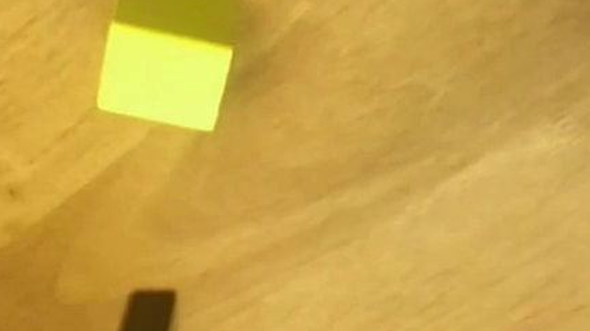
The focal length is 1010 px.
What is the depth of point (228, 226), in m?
0.35
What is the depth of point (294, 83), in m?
0.32
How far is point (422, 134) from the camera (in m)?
0.33
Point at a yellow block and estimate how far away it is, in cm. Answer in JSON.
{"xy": [174, 22], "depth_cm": 28.4}
